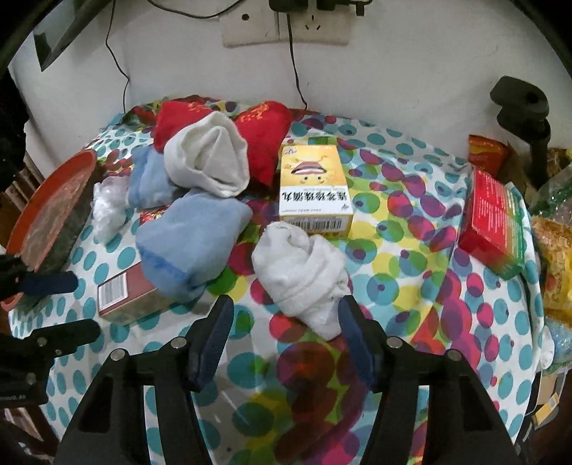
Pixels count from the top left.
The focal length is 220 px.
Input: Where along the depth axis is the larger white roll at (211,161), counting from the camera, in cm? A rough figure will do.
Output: Close to 13 cm.
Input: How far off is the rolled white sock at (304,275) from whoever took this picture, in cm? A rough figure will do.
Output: The camera is 11 cm from the rolled white sock at (304,275).
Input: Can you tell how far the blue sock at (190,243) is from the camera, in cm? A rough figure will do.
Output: That's 12 cm.
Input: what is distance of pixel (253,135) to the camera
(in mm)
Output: Roughly 174 mm.
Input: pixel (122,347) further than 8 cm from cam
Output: yes
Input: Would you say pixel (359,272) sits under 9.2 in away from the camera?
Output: yes
